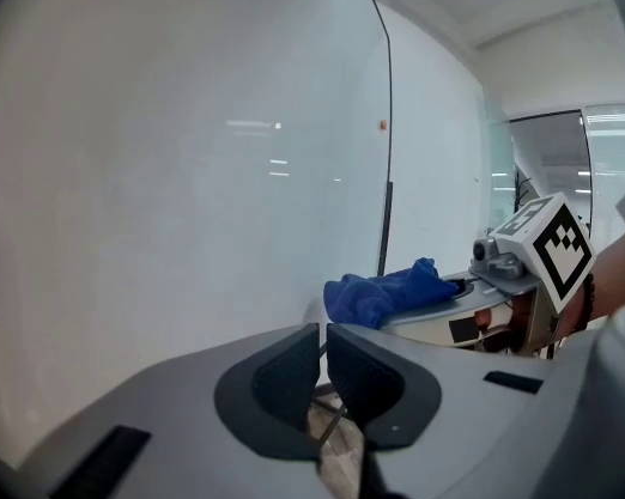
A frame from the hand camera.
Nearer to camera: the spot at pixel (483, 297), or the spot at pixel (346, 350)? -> The spot at pixel (346, 350).
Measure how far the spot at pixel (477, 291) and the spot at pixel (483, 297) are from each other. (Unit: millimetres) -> Around 15 mm.
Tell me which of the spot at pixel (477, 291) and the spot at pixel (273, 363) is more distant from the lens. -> The spot at pixel (477, 291).
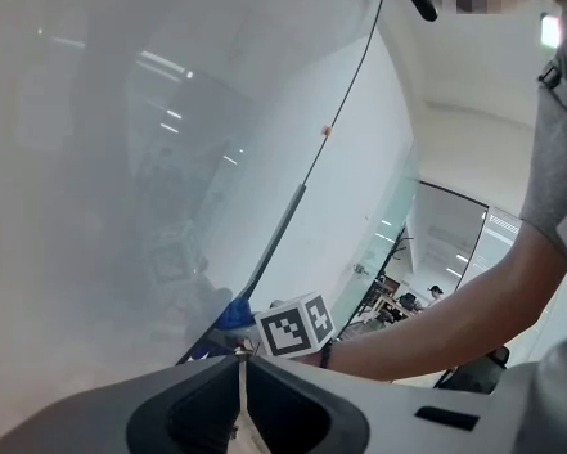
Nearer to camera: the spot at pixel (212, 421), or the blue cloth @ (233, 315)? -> The spot at pixel (212, 421).
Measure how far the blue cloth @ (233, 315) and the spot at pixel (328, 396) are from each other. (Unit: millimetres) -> Around 279 mm.
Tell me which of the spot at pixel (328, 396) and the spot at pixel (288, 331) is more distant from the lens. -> The spot at pixel (288, 331).
